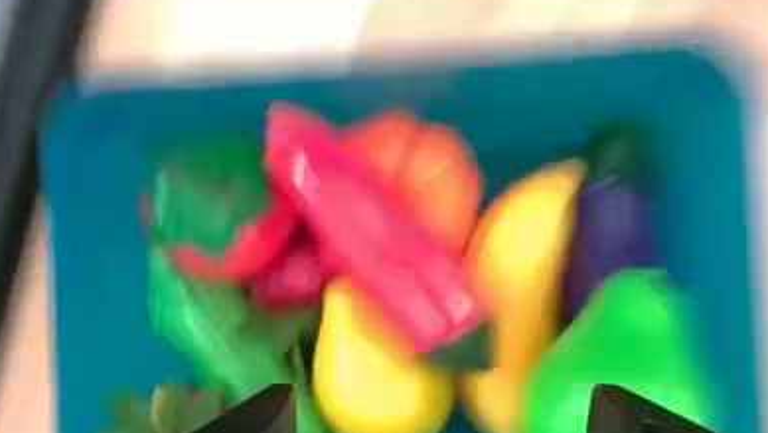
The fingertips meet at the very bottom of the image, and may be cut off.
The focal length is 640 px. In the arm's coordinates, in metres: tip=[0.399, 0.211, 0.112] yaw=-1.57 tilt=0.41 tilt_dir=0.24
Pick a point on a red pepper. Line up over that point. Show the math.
Red pepper: at (354, 228)
Where the gripper would land: (452, 383)
Gap right in the picture ~ -0.024 m
Gap up in the picture ~ 0.041 m
Picture right, in the arm's axes = (cos(yaw), sin(yaw)) = (cos(-1.57), sin(-1.57)) = (0.001, -1.000)
Picture up, in the arm's axes = (-sin(yaw), cos(yaw)) = (1.000, 0.001)
Move = gap right * picture right + gap up * picture up = -0.024 * (0.001, -1.000) + 0.041 * (1.000, 0.001) = (0.041, 0.024) m
New position = tip + move = (0.399, 0.211) + (0.041, 0.024) = (0.440, 0.235) m
Distance to move = sqrt(0.041**2 + 0.024**2) = 0.048 m
Lined up to begin with (within 0.02 m)? 0.048 >= 0.02, so no
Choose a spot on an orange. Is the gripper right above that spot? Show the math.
Orange: at (423, 167)
Where the gripper would land: (452, 383)
Gap right in the picture ~ -0.007 m
Gap up in the picture ~ 0.060 m
Picture right, in the arm's axes = (cos(yaw), sin(yaw)) = (cos(-1.57), sin(-1.57)) = (0.001, -1.000)
Picture up, in the arm's axes = (-sin(yaw), cos(yaw)) = (1.000, 0.001)
Move = gap right * picture right + gap up * picture up = -0.007 * (0.001, -1.000) + 0.060 * (1.000, 0.001) = (0.060, 0.007) m
New position = tip + move = (0.399, 0.211) + (0.060, 0.007) = (0.459, 0.218) m
Distance to move = sqrt(0.060**2 + 0.007**2) = 0.060 m
Lined up (within 0.02 m)? 0.060 >= 0.02, so no
